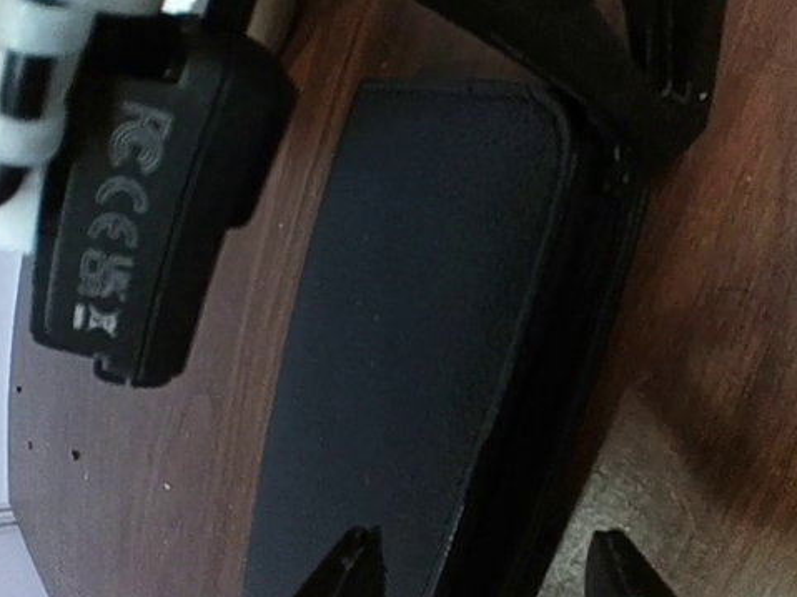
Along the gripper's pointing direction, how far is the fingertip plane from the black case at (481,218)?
6.7 cm
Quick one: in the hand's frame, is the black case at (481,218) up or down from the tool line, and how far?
up by 4.1 cm
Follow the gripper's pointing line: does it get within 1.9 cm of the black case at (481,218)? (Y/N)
N
